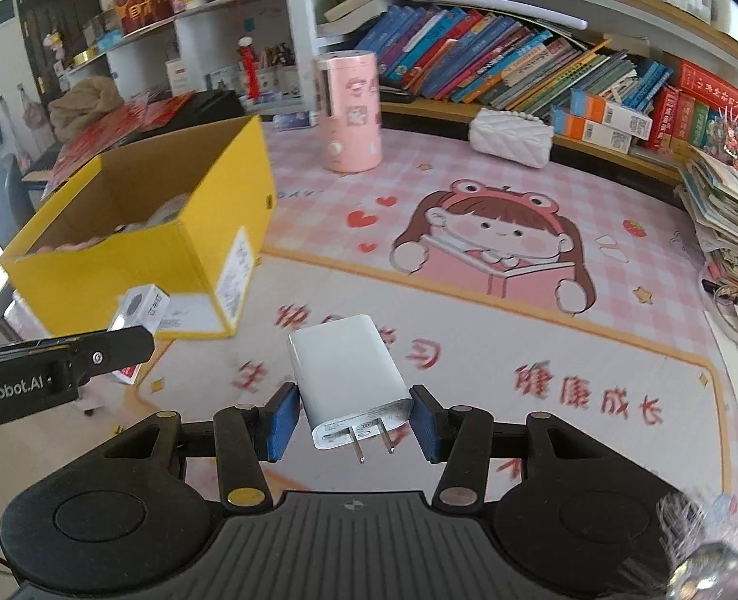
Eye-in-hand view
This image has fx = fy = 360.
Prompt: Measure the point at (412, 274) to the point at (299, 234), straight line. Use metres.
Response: It comes to 0.134 metres.

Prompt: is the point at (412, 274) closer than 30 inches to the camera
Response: Yes.

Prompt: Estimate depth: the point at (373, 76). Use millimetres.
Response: It's roughly 392 millimetres from the lens.

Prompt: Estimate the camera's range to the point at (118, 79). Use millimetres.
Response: 808 millimetres, roughly.

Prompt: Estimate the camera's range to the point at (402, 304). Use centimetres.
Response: It's about 30.2 centimetres away.

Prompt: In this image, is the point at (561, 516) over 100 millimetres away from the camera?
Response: No.

